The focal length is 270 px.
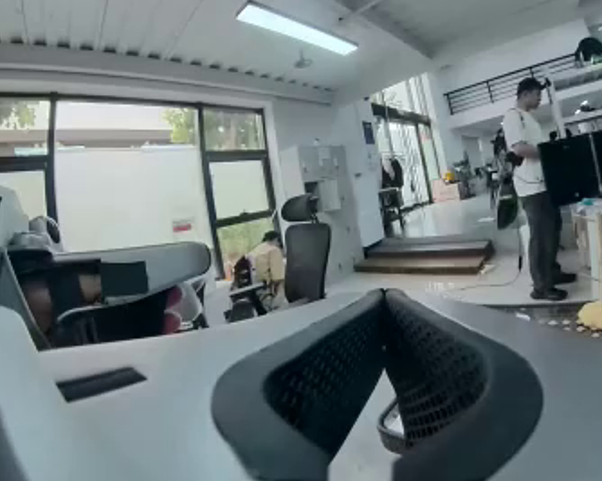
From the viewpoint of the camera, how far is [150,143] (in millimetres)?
3002

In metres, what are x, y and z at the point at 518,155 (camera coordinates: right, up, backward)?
(1.535, 0.538, -1.464)

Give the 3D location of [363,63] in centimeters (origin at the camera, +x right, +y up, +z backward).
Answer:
(72.7, 234.8, -307.5)

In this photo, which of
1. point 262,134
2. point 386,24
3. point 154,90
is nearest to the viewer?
point 386,24

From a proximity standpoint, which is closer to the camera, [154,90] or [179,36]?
[179,36]

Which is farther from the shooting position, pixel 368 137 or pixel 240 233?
pixel 368 137

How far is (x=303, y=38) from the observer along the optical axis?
73.41 inches

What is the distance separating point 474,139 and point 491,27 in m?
3.479

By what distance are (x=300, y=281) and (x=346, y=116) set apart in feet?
11.766

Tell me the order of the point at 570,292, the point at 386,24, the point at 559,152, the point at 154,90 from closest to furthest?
1. the point at 559,152
2. the point at 570,292
3. the point at 386,24
4. the point at 154,90

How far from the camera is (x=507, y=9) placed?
5.314ft

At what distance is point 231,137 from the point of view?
3.512m

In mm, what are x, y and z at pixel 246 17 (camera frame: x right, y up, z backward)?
(-493, 1481, -1535)

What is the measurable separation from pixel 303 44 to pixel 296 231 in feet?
7.042

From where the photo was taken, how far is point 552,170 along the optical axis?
1.215 m

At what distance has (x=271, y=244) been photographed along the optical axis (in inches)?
113.25

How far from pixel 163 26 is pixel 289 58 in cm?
147.2

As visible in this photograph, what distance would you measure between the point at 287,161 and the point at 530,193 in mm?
2813

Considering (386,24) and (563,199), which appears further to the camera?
(386,24)

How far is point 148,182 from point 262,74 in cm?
191.6

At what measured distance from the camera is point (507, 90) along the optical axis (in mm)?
3898

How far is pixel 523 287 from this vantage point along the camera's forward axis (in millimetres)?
1923

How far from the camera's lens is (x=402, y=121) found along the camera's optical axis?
16.131ft
